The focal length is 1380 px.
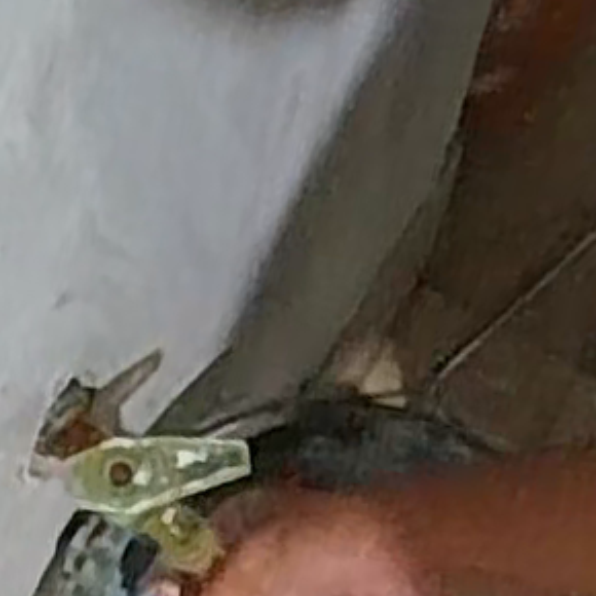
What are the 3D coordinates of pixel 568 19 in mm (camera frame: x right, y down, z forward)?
(226, -233, 1191)

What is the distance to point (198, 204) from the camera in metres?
0.590

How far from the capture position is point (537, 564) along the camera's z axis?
552mm

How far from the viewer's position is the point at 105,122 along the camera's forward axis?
0.452 metres

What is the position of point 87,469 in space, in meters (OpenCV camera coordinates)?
(-0.080, 0.065, 0.518)

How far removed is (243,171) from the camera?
2.067 ft

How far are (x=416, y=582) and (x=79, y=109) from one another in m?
0.266

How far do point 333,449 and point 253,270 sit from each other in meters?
0.105

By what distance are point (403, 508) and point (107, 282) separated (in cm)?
16.2

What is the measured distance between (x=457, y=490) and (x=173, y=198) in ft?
0.565

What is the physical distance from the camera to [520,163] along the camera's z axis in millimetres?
1281

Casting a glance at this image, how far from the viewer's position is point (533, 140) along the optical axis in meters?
1.261

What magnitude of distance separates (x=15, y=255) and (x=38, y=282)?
0.030m

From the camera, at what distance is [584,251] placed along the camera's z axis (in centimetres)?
112.6

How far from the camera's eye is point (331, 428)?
2.275ft

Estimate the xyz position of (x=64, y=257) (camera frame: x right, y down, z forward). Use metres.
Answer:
(-0.081, -0.014, 0.474)

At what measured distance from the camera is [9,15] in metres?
0.361
